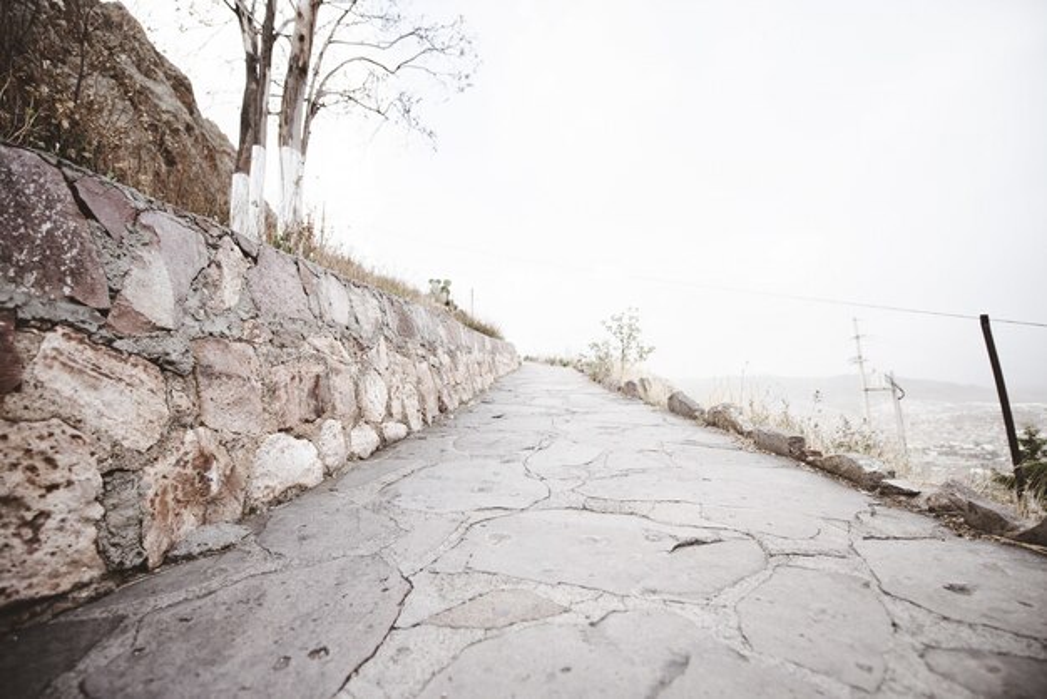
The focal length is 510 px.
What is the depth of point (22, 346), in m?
1.14
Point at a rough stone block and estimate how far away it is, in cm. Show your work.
Location: (94, 390)
Edge pixels: (27, 368), (168, 415)
Size in pixels = √((168 - 27)² + (415 - 368)²) = 149 px
Physical size ≈ 36.0 cm
Depth = focal length · physical size / size in pixels = 510 · 36.0 / 149 = 123.2 cm
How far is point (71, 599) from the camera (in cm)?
117.6
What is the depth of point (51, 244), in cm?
121.1
